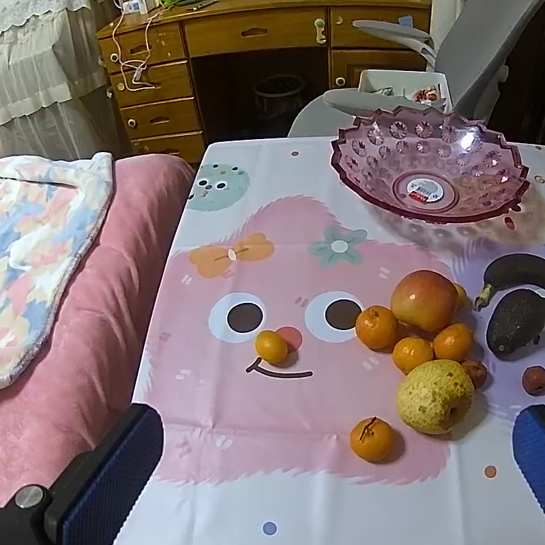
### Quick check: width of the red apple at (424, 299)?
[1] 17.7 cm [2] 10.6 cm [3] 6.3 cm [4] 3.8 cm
3

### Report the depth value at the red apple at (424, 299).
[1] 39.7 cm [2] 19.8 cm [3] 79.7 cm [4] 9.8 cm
1

